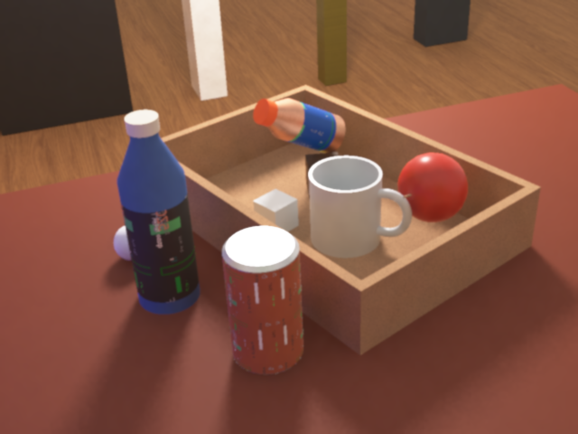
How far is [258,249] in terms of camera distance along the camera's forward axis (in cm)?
64.3

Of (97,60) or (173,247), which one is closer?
(173,247)

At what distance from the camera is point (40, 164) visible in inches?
92.06

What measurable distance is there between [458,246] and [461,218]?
153 millimetres

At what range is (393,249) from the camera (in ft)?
2.754

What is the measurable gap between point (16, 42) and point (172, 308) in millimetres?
1882

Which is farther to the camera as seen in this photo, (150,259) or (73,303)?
(73,303)

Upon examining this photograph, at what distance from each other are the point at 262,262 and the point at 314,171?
0.758ft

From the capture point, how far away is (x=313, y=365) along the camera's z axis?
696 mm

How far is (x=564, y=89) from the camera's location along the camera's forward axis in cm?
118.6

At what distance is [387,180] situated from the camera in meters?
0.966

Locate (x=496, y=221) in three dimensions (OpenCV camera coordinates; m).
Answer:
(0.209, 0.004, 0.767)

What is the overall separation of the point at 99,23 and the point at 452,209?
190.7cm

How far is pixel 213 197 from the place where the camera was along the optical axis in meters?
0.818

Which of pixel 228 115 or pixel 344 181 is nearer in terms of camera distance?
pixel 344 181

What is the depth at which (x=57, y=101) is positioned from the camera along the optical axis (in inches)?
98.97

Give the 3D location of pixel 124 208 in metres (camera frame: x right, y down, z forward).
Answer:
(-0.154, -0.008, 0.713)
